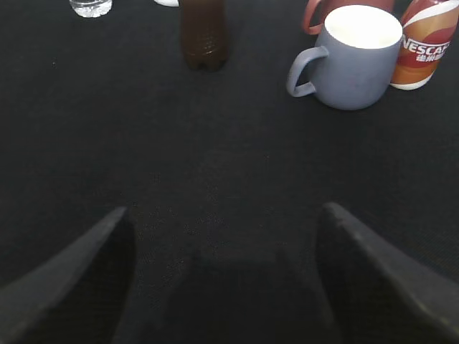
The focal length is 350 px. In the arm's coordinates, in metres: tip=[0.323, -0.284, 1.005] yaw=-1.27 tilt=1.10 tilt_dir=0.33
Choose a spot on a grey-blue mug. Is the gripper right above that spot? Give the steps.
Grey-blue mug: pixel (351, 57)
Spot straight below the gripper: (240, 338)
Gap right in the image ≈ 0.112 m
Gap up in the image ≈ 0.216 m
Image right, in the arm's axes = (cos(yaw), sin(yaw)) = (cos(-1.27), sin(-1.27)) = (0.296, -0.955)
Image up, in the arm's axes = (-sin(yaw), cos(yaw)) = (0.955, 0.296)
Move = gap right × image right + gap up × image up = 0.112 × (0.296, -0.955) + 0.216 × (0.955, 0.296) = (0.239, -0.043) m
Goal = tip + move = (0.323, -0.284) + (0.239, -0.043) = (0.562, -0.327) m
Length of the move = √(0.239² + (-0.043)²) = 0.243 m
Lined up (within 0.02 m)? 0.243 ≥ 0.02, so no
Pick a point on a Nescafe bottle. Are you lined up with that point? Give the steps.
Nescafe bottle: pixel (424, 47)
Spot straight below the gripper: (240, 338)
Gap right in the image ≈ 0.194 m
Gap up in the image ≈ 0.245 m
Image right, in the arm's axes = (cos(yaw), sin(yaw)) = (cos(-1.27), sin(-1.27)) = (0.296, -0.955)
Image up, in the arm's axes = (-sin(yaw), cos(yaw)) = (0.955, 0.296)
Move = gap right × image right + gap up × image up = 0.194 × (0.296, -0.955) + 0.245 × (0.955, 0.296) = (0.291, -0.113) m
Goal = tip + move = (0.323, -0.284) + (0.291, -0.113) = (0.614, -0.397) m
Length of the move = √(0.291² + (-0.113)²) = 0.312 m
Lined up (within 0.02 m)? 0.312 ≥ 0.02, so no
